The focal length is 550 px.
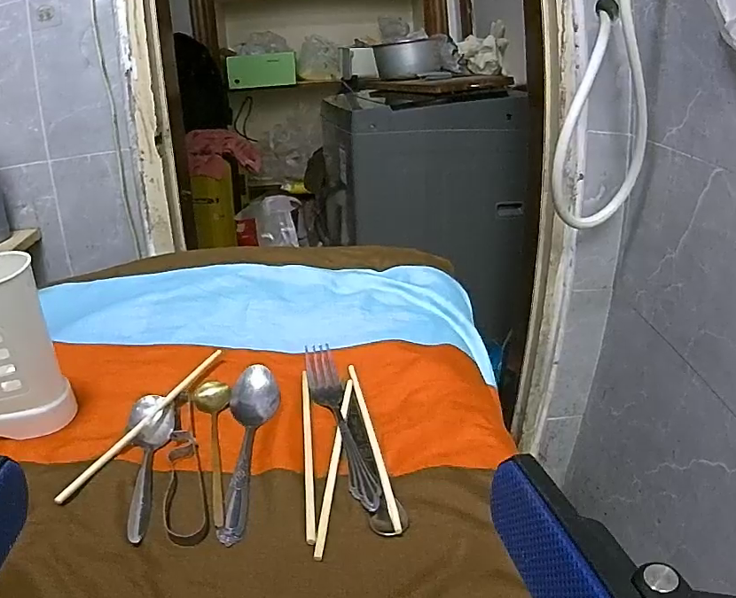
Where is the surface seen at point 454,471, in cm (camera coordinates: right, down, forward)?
(5.8, 10.8, 33.3)

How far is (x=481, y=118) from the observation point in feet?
4.024

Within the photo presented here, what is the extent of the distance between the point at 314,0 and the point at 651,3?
1547 millimetres

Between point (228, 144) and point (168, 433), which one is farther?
point (228, 144)

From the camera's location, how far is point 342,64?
189.2 cm

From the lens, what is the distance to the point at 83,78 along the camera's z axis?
74.8cm

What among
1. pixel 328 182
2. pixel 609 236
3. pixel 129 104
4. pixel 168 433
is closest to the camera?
pixel 168 433

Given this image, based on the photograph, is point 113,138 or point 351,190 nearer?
point 113,138

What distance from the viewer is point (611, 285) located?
38.84 inches

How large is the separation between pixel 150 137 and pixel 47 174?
7.82 inches

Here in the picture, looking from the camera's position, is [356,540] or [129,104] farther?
[129,104]

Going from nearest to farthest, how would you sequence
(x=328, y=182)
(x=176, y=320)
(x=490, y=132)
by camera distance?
(x=176, y=320), (x=490, y=132), (x=328, y=182)

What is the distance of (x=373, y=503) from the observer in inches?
11.64

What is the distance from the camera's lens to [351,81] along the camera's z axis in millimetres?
1908

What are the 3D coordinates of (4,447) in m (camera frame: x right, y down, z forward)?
(-0.260, 0.112, 0.323)

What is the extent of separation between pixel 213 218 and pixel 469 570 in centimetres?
162.2

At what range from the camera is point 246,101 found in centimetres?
195.1

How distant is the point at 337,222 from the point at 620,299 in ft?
2.953

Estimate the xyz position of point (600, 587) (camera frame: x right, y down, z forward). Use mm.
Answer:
(38, 43, 70)

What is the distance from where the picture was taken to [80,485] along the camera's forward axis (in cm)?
29.2

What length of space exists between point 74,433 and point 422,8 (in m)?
1.990

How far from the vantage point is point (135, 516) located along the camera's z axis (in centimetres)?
27.7

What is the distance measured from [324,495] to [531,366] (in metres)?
0.893
